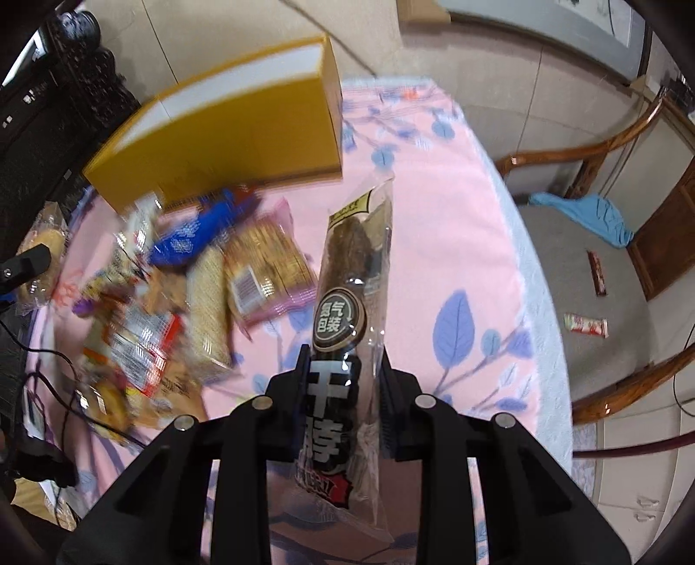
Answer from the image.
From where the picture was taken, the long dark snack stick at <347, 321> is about 100 millimeters away.
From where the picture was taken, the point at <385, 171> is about 261 millimeters away.
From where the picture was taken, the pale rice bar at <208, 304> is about 174 millimeters away.
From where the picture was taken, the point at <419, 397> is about 77 millimeters away.
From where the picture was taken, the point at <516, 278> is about 188 millimeters away.
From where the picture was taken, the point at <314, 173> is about 254 millimeters away.
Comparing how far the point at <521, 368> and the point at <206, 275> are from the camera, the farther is the point at <206, 275>.
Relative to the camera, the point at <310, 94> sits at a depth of 174 millimeters.
